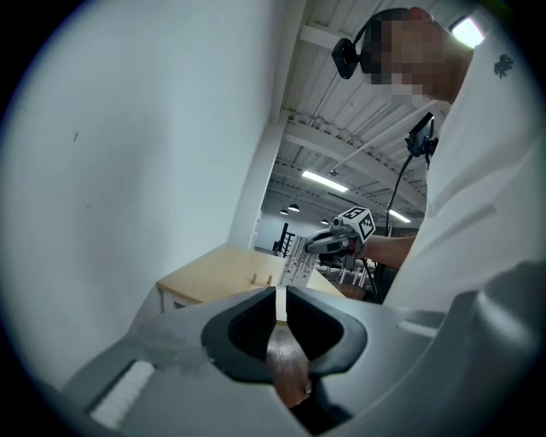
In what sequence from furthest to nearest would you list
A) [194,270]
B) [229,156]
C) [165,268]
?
[229,156], [194,270], [165,268]

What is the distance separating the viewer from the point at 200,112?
35.9 cm

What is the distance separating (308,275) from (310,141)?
7.342 feet

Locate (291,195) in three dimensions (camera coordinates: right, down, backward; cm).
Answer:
(51.8, -78.8, -402.1)

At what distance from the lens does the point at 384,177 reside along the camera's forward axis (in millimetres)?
2074

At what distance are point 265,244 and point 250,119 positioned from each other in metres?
3.534

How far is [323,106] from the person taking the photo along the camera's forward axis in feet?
4.759

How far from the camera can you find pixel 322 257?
13.02 inches

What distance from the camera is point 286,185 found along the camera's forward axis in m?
4.047

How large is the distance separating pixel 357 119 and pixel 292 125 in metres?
1.046

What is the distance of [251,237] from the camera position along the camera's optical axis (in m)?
1.628

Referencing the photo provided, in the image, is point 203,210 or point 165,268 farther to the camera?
point 203,210

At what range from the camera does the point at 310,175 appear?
2.547 metres

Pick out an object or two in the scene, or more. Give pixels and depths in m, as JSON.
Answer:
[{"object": "holder", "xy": [259, 279], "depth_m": 0.694}, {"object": "card", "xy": [295, 265], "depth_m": 0.300}]

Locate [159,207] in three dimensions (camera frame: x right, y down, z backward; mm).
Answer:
(-377, -42, -336)

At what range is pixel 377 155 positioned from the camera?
195.4cm

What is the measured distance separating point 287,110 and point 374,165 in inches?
74.56

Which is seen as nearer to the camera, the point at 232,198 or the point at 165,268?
the point at 165,268
